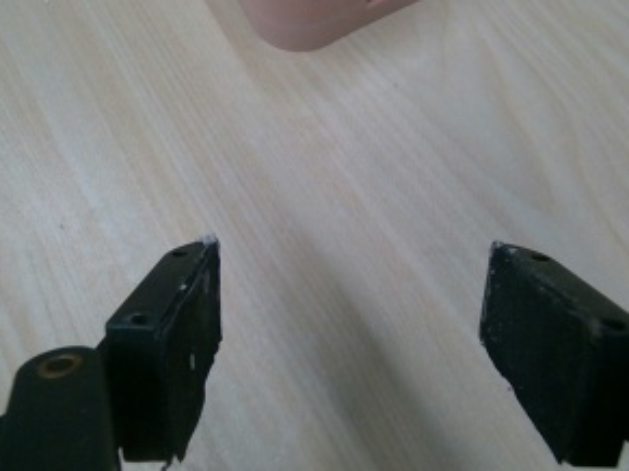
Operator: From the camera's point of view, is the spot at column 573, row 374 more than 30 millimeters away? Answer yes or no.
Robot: yes
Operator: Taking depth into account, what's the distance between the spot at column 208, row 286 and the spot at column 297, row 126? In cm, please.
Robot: I get 9.3 centimeters.
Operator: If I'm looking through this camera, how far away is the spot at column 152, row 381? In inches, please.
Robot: Roughly 2.7 inches.
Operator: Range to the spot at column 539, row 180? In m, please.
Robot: 0.163 meters from the camera.
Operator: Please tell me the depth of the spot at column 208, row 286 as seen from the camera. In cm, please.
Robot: Estimated at 9.0 centimeters.
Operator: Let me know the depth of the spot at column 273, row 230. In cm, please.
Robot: Maybe 15.9 centimeters.
